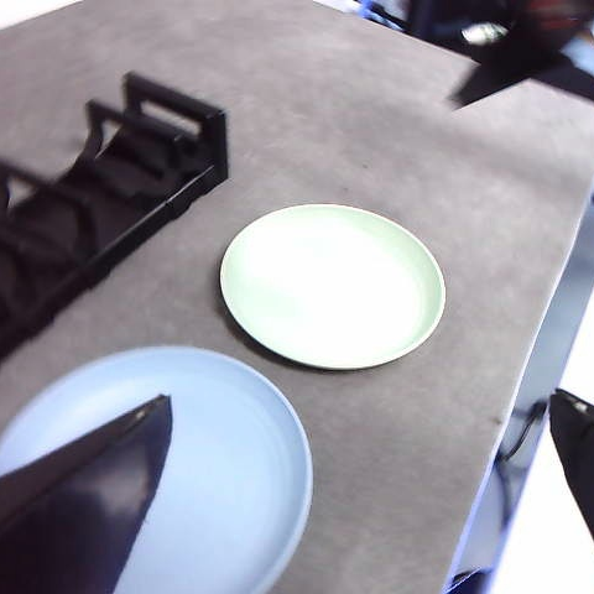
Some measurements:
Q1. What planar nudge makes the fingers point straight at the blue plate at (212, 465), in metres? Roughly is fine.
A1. Left: 0.10 m, down: 0.17 m.

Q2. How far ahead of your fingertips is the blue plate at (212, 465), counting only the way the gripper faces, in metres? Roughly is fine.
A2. Around 0.21 m.

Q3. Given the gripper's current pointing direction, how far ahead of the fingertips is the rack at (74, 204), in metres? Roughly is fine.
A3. Around 0.33 m.

